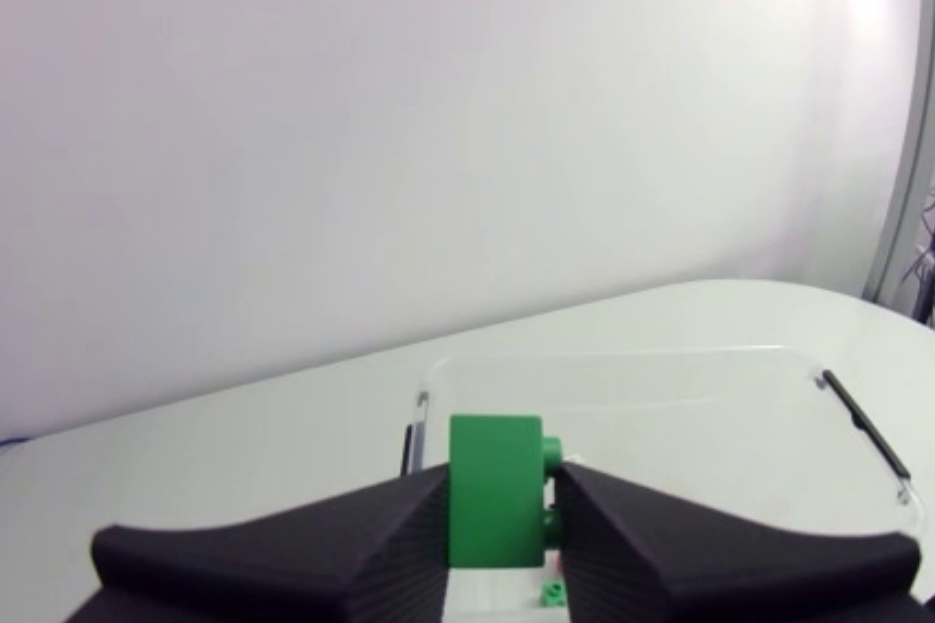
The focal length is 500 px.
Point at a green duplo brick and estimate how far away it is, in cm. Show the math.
Position in the image: (491, 489)
Opposite edges: (503, 414), (503, 569)
Apparent span = 569 − 414 = 155 px
Real span ≈ 3.2 cm
Distance = focal length × real span ÷ apparent span = 500 × 3.2 ÷ 155 = 10.3 cm
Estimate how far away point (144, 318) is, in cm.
47.9
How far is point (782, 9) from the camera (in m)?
0.624
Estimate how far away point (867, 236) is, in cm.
112.7
